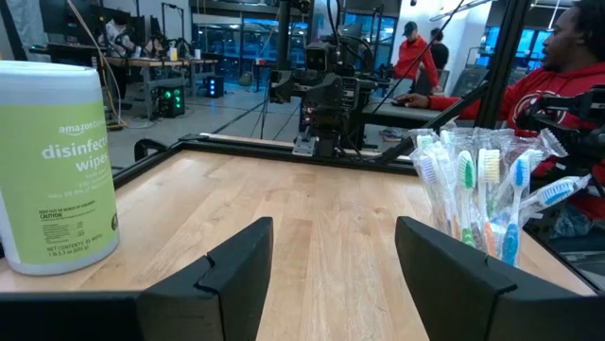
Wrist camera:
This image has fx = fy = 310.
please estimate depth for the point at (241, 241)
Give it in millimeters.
About 83mm from the camera.
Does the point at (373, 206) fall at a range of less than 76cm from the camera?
yes
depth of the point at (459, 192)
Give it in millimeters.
Maybe 272mm.
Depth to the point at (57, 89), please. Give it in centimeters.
Somewhere near 28.0cm.
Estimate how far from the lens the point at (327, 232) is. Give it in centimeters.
47.5cm, roughly.
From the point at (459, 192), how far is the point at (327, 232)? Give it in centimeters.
It comes to 24.0cm.
